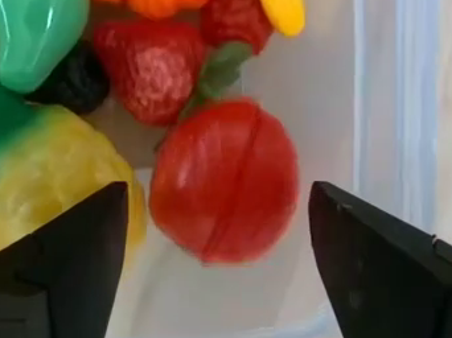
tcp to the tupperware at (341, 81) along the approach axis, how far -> The tupperware at (341, 81) is 2.1 in ahead.
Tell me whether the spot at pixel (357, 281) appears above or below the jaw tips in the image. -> In the image, the spot at pixel (357, 281) is below the jaw tips.
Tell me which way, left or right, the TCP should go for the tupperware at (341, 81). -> Right!
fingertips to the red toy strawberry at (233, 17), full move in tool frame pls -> Shift 0.2 in right, 1.7 in up and 1.2 in forward.
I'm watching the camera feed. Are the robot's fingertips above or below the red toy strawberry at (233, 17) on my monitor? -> In the photo, the robot's fingertips are below the red toy strawberry at (233, 17).
